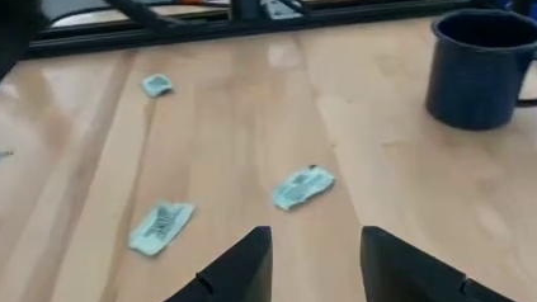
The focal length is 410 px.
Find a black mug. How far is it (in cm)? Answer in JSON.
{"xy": [474, 88], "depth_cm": 38.5}
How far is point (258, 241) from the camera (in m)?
0.09
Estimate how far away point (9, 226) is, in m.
0.35
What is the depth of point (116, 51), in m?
0.62
